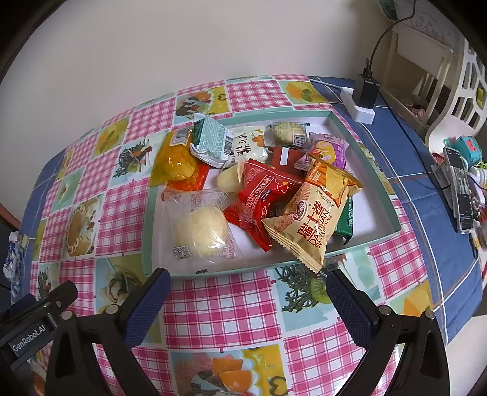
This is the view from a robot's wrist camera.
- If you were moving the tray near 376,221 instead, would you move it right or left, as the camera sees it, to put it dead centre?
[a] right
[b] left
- b
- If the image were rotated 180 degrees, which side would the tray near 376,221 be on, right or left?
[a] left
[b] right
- a
